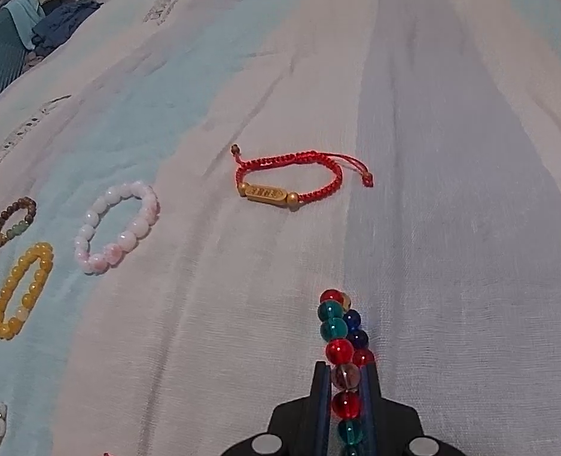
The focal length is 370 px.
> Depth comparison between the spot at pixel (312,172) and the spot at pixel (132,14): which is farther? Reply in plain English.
In terms of distance to the camera, between the spot at pixel (312,172) and the spot at pixel (132,14) the larger belongs to the spot at pixel (132,14).
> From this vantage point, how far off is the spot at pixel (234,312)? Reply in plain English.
By my estimate, the spot at pixel (234,312) is 17.6 cm from the camera.
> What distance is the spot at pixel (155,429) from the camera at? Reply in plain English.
The camera sees the spot at pixel (155,429) at a depth of 14.2 cm.
